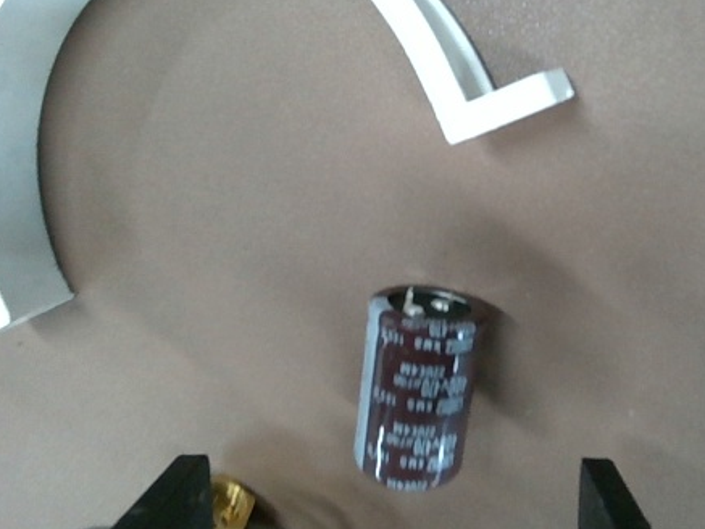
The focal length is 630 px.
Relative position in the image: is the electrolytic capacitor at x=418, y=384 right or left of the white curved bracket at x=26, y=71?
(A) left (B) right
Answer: B
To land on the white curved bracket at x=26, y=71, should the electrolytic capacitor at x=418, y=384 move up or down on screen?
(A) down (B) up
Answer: B
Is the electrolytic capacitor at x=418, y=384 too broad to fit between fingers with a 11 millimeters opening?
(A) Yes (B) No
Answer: A
